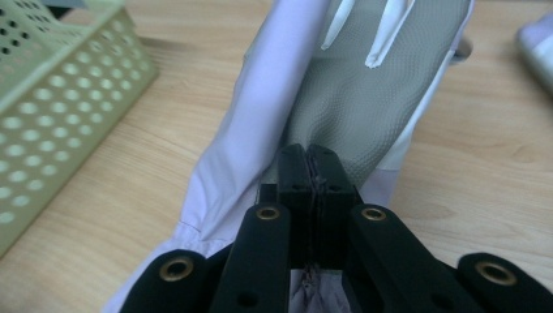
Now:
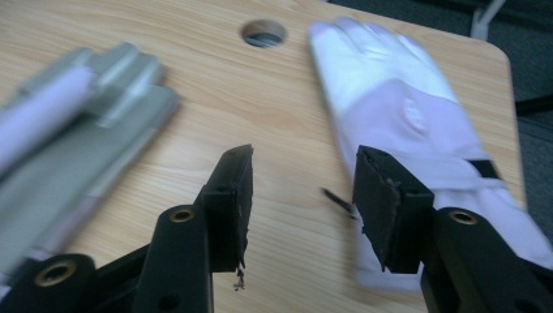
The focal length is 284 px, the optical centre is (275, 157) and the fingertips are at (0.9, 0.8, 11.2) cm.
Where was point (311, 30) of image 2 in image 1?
[526, 36]
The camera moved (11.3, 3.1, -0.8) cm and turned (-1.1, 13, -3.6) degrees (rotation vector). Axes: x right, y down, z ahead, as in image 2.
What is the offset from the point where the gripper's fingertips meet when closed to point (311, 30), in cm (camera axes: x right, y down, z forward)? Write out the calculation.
Match in image 1: (526, 36)
Lens distortion: small
Without the rotation = (526, 36) rotated by (1.1, -13, 3.6) degrees = (436, 60)
Shift in x = 436 - 311 = 125 px
Pixels from centre = 436 - 275 = 161 px
Depth = (focal length * move right - pixels from centre * move ahead) / shift = (284 * 11.3 - 161 * (-0.8)) / 125 = (3209.2 - (-128.8)) / 125 = 3338 / 125 = 26.7 cm
Right of the camera = (x - centre x) * depth / focal length = (311 - 275) * 26.7 / 284 = 3.4 cm
Down from the camera = (y - centre y) * depth / focal length = (30 - 157) * 26.7 / 284 = -11.9 cm
Offset = (right, down, depth) - fingertips = (3.4, -11.9, 26.7) - (0.9, 0.8, 11.2) = (2.5, -12.7, 15.5) cm
Between the fingers? no
